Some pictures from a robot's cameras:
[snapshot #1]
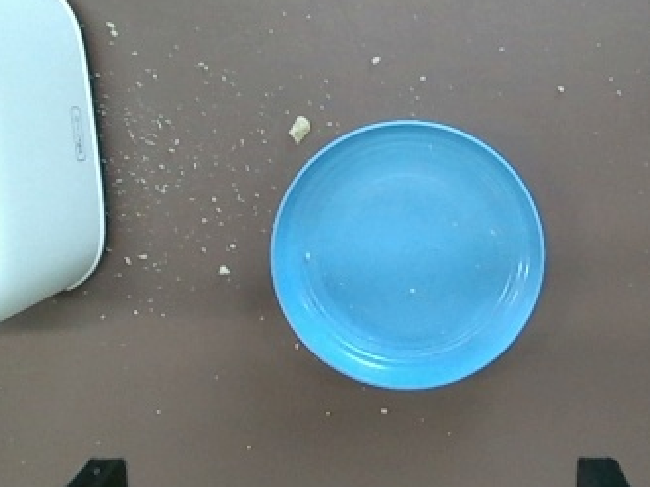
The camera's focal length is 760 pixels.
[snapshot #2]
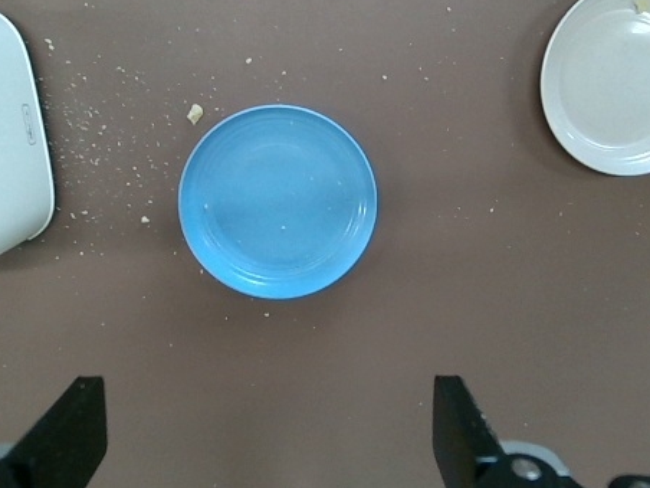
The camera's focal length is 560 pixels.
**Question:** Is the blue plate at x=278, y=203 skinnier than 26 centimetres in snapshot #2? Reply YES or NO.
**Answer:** YES.

